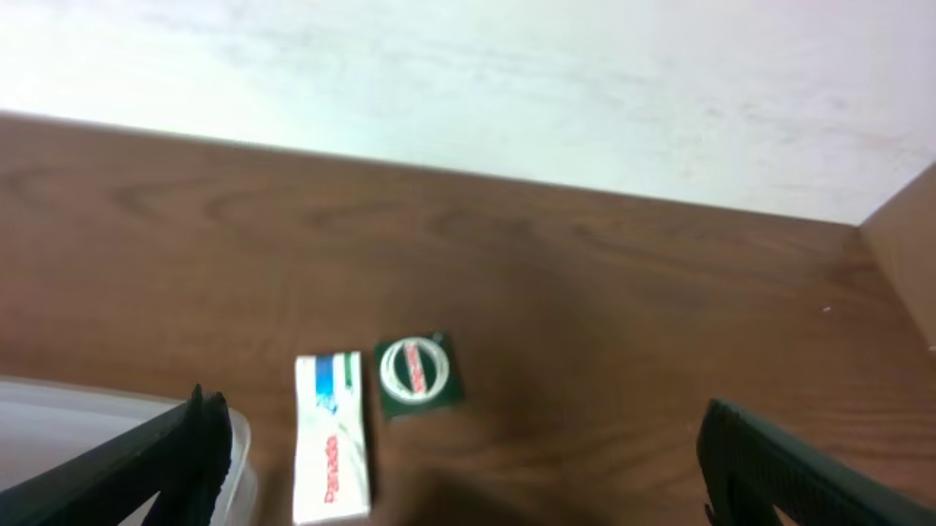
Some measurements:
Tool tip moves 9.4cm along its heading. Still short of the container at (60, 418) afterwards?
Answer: yes
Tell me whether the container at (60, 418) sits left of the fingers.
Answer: yes
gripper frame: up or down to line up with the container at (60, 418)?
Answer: down
